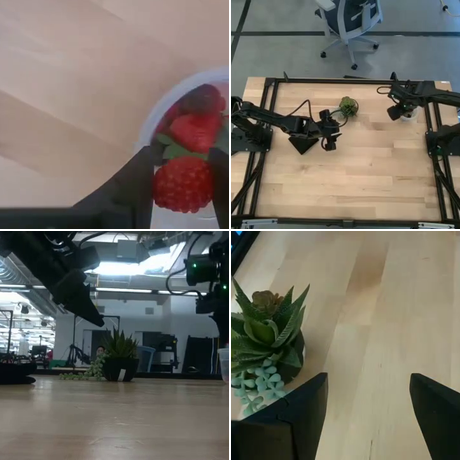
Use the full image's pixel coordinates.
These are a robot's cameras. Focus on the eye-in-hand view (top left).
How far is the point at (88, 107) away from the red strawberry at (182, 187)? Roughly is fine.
Approx. 129 mm.

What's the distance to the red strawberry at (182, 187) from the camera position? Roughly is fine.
Approx. 84 mm.

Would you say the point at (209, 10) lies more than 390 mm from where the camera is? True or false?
False.

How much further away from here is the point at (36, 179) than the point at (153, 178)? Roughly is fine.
Approx. 120 mm.

